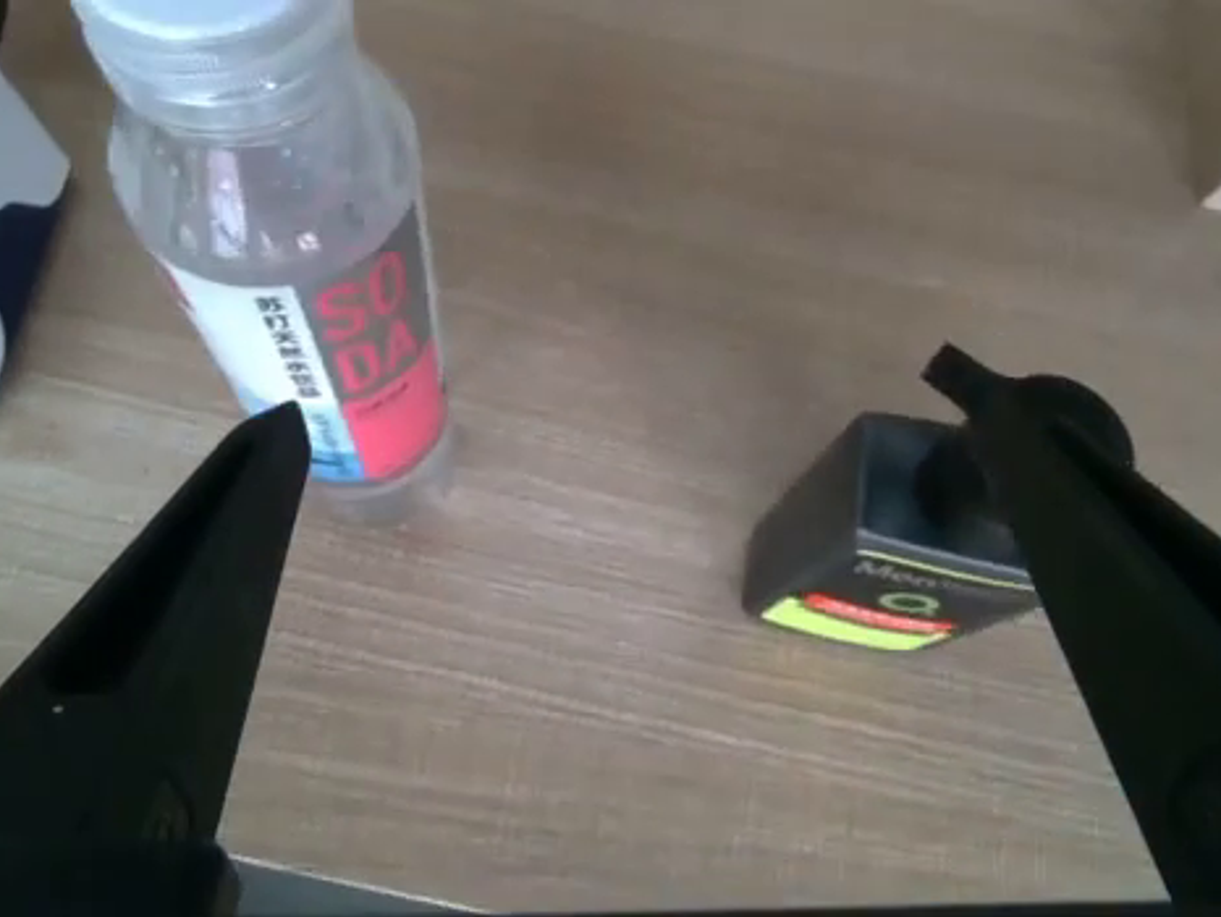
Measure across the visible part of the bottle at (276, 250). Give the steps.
True size ≈ 5.3 cm
Edge pixels: (169, 274), (423, 219)
Size in pixels = √((423 - 169)² + (274 - 219)²) = 260 px
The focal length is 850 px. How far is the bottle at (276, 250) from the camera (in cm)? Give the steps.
Distance from the camera = focal length × true size / size in pixels = 850 × 5.3 / 260 = 17.3 cm
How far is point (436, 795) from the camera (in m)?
0.27
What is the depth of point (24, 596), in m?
0.28
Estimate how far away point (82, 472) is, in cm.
29.6
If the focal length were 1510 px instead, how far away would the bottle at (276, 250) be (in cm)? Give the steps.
Distance from the camera = focal length × true size / size in pixels = 1510 × 5.3 / 260 = 30.8 cm
